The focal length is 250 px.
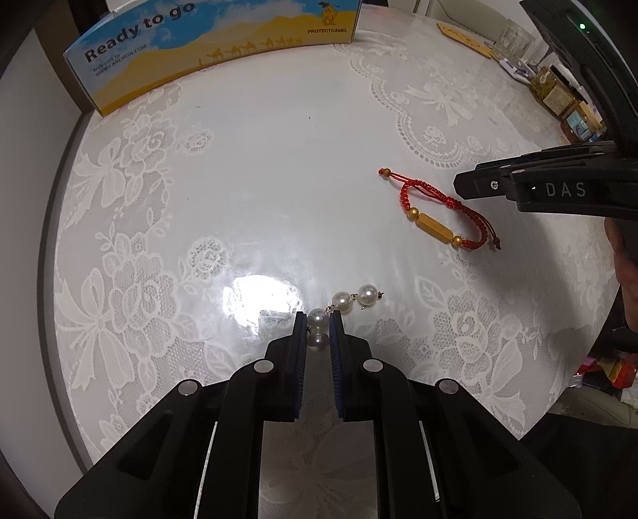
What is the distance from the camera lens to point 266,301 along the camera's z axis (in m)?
0.136

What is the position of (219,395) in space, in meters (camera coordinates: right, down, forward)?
(-0.033, 0.045, 0.070)

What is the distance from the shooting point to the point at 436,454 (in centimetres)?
5.0

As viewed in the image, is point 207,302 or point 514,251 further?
point 514,251

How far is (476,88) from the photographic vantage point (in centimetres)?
23.4

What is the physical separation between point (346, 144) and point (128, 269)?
183 mm

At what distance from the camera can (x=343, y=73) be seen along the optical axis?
0.201m

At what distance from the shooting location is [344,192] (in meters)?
0.158

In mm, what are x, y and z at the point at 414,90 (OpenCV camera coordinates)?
(107, -190, 205)

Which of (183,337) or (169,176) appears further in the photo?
(169,176)

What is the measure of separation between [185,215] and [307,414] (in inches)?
5.73

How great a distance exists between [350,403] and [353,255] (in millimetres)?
94

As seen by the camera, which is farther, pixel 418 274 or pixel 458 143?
pixel 458 143

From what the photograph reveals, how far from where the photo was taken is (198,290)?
13.4 centimetres

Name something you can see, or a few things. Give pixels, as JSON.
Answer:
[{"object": "four-pearl strand", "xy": [342, 301]}]

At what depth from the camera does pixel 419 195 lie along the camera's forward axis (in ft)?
0.536

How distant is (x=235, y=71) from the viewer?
19.4cm

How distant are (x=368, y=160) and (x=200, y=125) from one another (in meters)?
0.143
